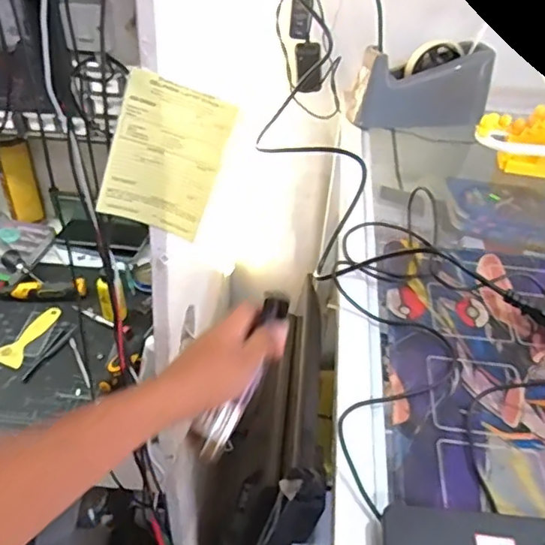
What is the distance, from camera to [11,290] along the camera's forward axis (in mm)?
929

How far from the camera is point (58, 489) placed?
39.7 cm

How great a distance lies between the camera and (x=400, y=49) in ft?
2.648

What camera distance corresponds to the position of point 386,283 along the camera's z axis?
22.31 inches

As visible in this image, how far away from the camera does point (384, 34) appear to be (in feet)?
2.629

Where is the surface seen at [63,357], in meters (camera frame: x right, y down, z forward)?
(-0.312, 0.127, 0.848)

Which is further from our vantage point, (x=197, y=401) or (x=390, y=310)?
(x=390, y=310)

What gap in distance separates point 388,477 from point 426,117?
22.17 inches

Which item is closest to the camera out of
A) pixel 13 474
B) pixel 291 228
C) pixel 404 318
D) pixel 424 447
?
pixel 13 474

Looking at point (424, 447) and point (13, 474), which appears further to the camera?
point (424, 447)

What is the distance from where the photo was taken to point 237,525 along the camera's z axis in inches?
39.62

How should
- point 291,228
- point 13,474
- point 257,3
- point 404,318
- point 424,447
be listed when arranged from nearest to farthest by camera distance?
point 13,474, point 424,447, point 404,318, point 257,3, point 291,228

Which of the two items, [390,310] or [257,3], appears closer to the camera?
[390,310]

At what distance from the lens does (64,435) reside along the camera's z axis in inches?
15.72

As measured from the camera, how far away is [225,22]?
799 mm

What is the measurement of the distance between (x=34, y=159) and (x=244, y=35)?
0.452 m

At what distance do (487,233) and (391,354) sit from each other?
44.9cm

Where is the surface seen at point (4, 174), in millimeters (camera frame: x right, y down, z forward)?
(-472, -173, 1004)

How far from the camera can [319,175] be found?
1.031m

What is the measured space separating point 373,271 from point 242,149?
50.0 cm

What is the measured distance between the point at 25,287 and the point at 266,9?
57.4cm

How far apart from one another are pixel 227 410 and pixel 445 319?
21.9 centimetres

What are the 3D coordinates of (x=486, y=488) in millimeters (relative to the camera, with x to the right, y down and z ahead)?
(154, 155, 409)
